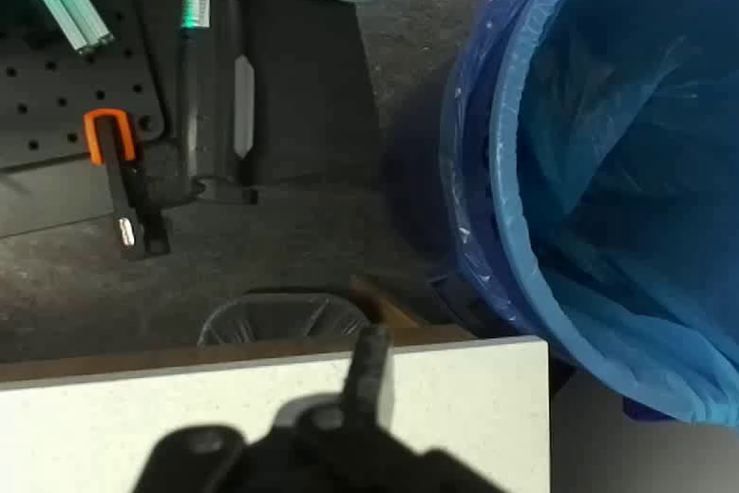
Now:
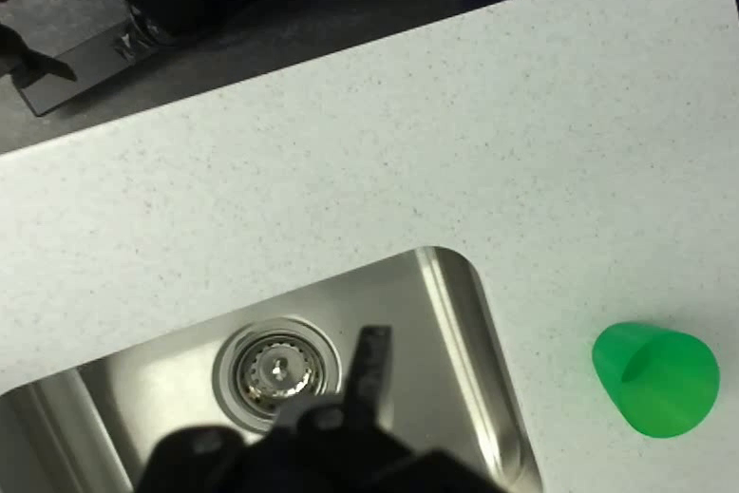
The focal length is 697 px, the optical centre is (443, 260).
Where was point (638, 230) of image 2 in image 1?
out of view
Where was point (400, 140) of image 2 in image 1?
hidden
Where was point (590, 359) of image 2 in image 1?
out of view
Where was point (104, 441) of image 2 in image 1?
out of view
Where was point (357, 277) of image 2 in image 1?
out of view
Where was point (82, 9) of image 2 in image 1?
hidden
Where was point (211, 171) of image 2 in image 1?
[37, 459]
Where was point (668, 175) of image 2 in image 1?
out of view
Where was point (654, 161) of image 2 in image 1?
out of view
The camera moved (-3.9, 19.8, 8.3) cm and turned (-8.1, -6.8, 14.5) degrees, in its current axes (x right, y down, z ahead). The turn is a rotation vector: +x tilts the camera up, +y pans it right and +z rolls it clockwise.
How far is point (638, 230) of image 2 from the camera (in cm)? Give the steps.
In image 1: out of view, so can't triangulate
Depth by eye ≈ 55.3 cm
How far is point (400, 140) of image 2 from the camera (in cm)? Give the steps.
In image 1: hidden, so can't triangulate
Depth by eye ≈ 50.7 cm
